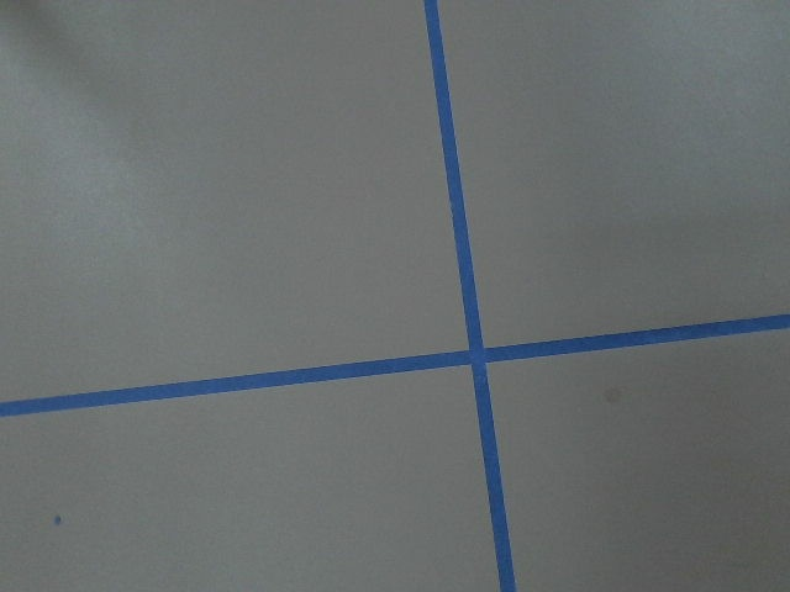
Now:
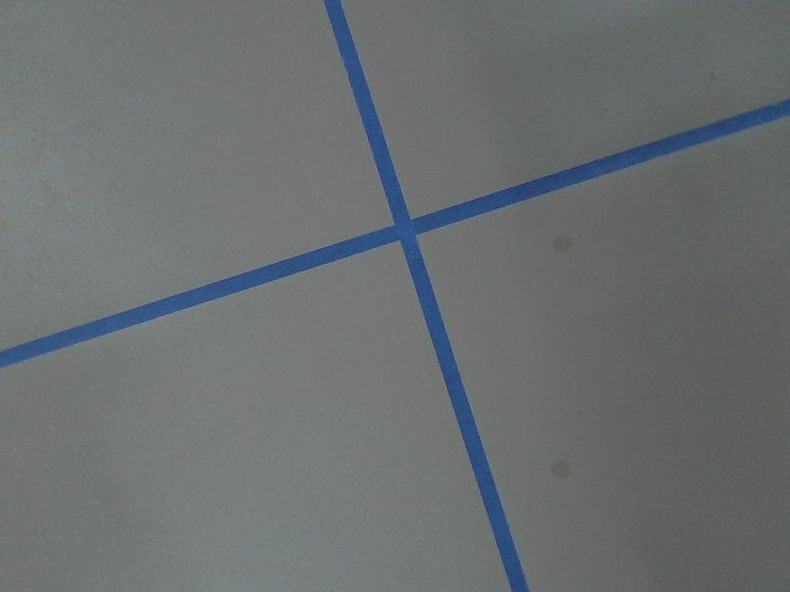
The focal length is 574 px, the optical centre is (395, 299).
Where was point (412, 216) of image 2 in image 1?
[486, 346]
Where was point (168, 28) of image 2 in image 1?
[310, 149]
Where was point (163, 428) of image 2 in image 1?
[230, 489]
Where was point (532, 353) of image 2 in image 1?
[571, 489]
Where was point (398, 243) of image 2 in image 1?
[469, 366]
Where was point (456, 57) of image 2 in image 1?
[546, 219]
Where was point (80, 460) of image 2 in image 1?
[150, 503]
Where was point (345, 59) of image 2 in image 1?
[452, 203]
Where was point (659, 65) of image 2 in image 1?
[720, 259]
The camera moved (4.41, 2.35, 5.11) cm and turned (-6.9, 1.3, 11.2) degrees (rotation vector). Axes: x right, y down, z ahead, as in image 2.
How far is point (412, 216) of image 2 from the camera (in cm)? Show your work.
Match in image 1: (486, 346)
Lens distortion: small
Without the rotation = (486, 346) rotated by (6.9, -1.3, -11.2) degrees = (473, 260)
Disparity in x = 473 − 412 = 61 px
Pixels from centre = 473 − 395 = 78 px
Depth = (focal length × move right − pixels from centre × move ahead) / disparity = (574 × 4.41 − 78 × 5.11) / 61 = (2531.34 − 398.58) / 61 = 2132.76 / 61 = 35.0 cm
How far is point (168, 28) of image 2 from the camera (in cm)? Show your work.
Match in image 1: (310, 149)
Lens distortion: small
Without the rotation = (310, 149) rotated by (6.9, -1.3, -11.2) degrees = (258, 94)
Disparity in x = 258 − 168 = 90 px
Pixels from centre = 258 − 395 = -137 px
Depth = (focal length × move right − pixels from centre × move ahead) / disparity = (574 × 4.41 − (-137) × 5.11) / 90 = (2531.34 − (-700.07)) / 90 = 3231.41 / 90 = 35.9 cm
